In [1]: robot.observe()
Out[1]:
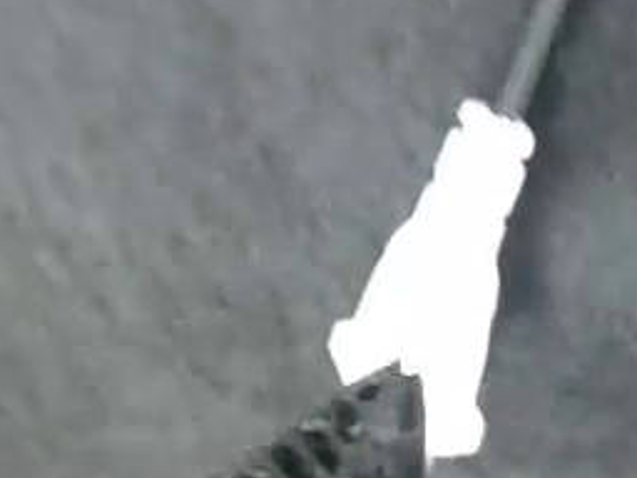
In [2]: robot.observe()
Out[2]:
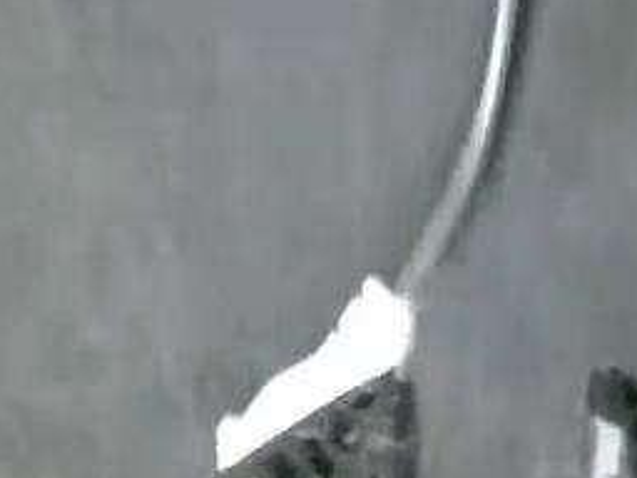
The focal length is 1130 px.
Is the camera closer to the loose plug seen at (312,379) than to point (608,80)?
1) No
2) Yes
1
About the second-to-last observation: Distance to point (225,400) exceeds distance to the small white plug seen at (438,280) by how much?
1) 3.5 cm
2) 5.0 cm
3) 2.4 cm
3
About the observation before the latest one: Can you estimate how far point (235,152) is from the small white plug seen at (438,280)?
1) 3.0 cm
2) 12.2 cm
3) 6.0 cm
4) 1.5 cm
1
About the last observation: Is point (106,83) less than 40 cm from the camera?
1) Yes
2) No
1
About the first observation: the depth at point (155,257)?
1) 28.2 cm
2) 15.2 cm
2
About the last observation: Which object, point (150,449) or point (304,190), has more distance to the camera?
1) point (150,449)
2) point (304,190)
1
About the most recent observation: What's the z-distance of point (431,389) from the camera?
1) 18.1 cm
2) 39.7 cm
1
